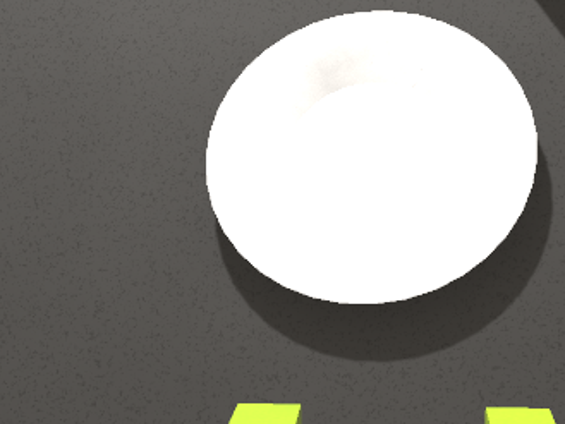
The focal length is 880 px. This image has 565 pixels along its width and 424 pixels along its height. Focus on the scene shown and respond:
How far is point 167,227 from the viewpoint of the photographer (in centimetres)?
46.8

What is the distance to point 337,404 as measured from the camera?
1.351ft

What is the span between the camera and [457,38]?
1.515 feet

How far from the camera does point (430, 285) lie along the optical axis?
40.6cm

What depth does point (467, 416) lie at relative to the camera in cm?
39.7

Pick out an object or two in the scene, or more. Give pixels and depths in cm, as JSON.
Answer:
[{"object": "plate", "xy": [371, 157], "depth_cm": 45.8}]

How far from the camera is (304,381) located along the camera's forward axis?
419 mm

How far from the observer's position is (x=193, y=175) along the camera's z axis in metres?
0.478

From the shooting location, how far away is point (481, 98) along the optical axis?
17.73 inches
